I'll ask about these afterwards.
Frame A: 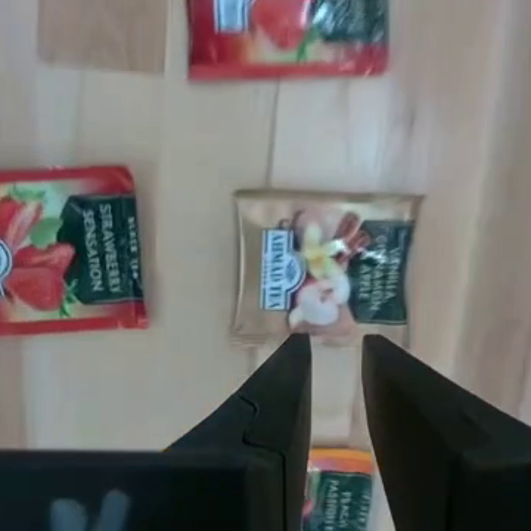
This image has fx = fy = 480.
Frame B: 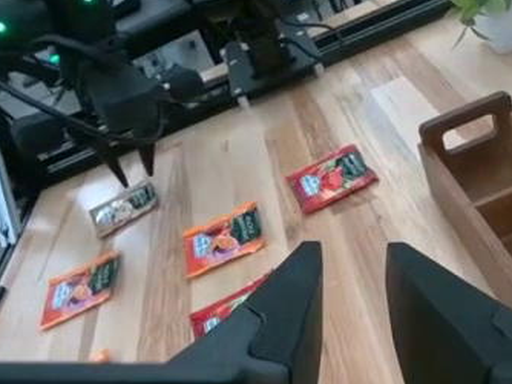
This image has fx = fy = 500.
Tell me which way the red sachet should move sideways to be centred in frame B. left
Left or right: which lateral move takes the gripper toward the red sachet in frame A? left
